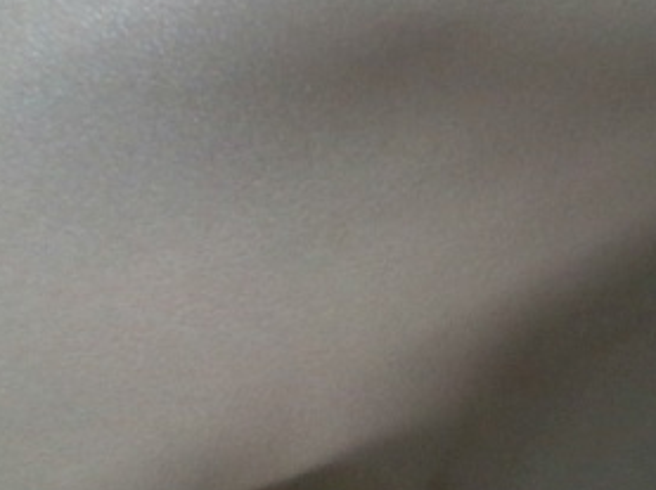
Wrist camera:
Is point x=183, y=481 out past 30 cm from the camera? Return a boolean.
False
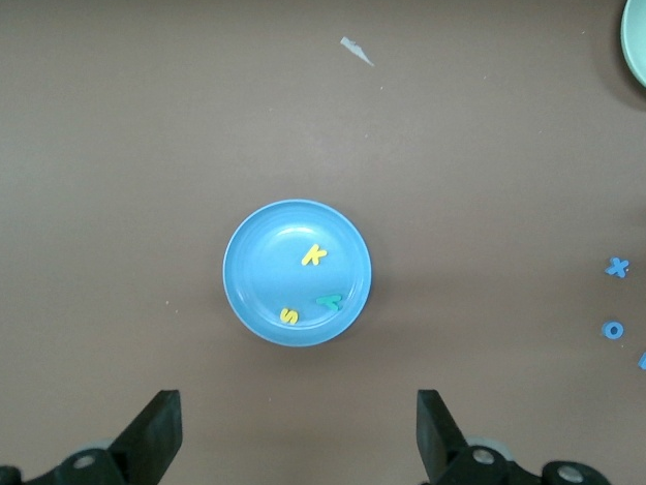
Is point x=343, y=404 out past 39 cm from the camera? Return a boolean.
True
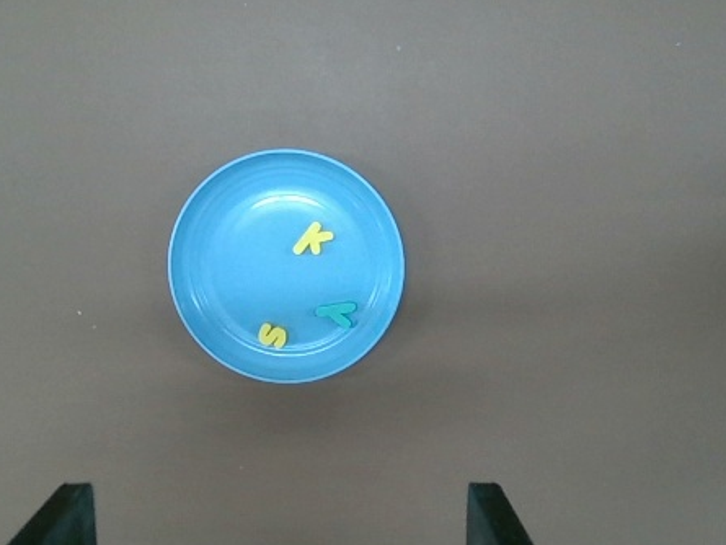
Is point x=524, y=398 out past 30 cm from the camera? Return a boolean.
True
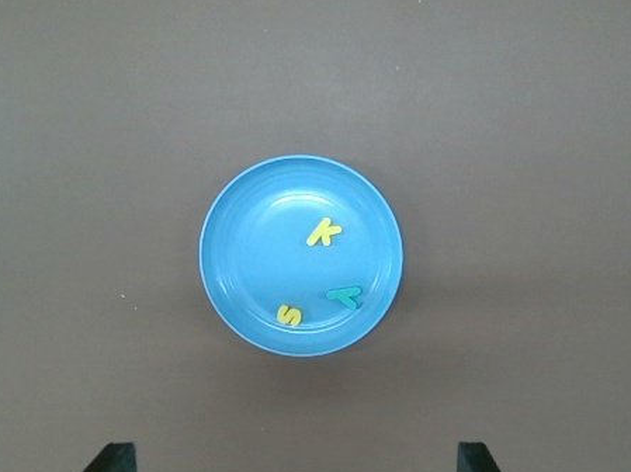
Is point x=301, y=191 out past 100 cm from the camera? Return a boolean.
False
